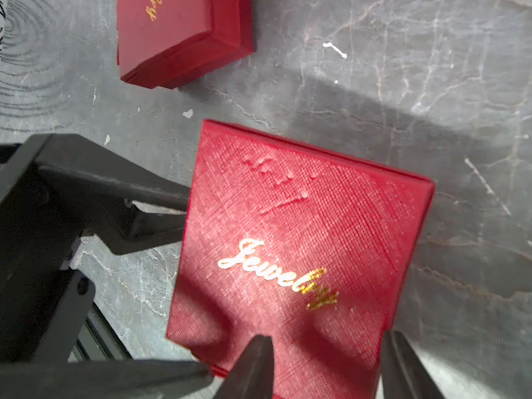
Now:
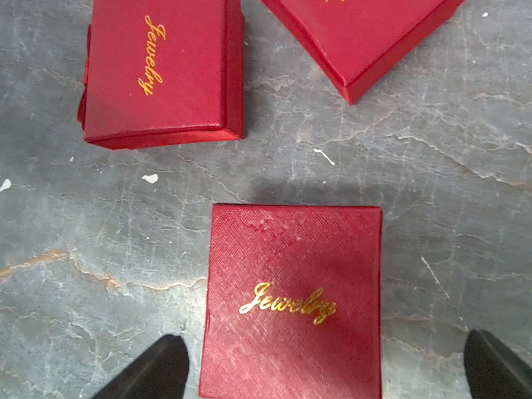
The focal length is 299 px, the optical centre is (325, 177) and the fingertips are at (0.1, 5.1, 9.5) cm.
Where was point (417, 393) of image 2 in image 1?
[462, 341]
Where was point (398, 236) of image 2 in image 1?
[430, 134]
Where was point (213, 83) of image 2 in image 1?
out of view
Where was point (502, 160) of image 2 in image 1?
out of view
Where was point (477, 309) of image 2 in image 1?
out of view
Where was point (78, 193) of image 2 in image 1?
[145, 137]
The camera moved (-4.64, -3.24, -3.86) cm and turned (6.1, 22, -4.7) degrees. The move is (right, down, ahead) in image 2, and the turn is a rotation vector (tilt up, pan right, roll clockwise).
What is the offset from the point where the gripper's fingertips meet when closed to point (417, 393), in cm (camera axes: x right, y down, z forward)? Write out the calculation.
Match in image 1: (462, 341)
Lens distortion: small
Corrected for the turn = (462, 341) rotated by (-6.1, -22, 4.7) degrees = (329, 375)
Parallax in x = 329 - 417 = -88 px
Pixels from centre = 329 - 325 = 4 px
Depth = (focal length * move right - pixels from centre * move ahead) / parallax = (299 * (-4.64) - 4 * (-3.86)) / (-88) = (-1387.36 - (-15.44)) / (-88) = -1371.92 / (-88) = 15.6 cm
Right of the camera ≈ 4.8 cm
Down from the camera ≈ 10.6 cm
Offset = (right, down, depth) - fingertips = (4.8, 10.6, 15.6) - (0.1, 5.1, 9.5) = (4.7, 5.5, 6.1) cm
Between the fingers? no
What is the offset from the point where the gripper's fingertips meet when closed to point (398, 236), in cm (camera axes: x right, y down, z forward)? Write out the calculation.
Match in image 1: (430, 134)
Lens distortion: small
Corrected for the turn = (430, 134) rotated by (-6.1, -22, 4.7) degrees = (312, 172)
Parallax in x = 312 - 398 = -86 px
Pixels from centre = 312 - 325 = -13 px
Depth = (focal length * move right - pixels from centre * move ahead) / parallax = (299 * (-4.64) - (-13) * (-3.86)) / (-86) = (-1387.36 - 50.18) / (-86) = -1437.54 / (-86) = 16.7 cm
Right of the camera ≈ 4.1 cm
Down from the camera ≈ 3.1 cm
Offset = (right, down, depth) - fingertips = (4.1, 3.1, 16.7) - (0.1, 5.1, 9.5) = (4.0, -2.0, 7.2) cm
Between the fingers? no
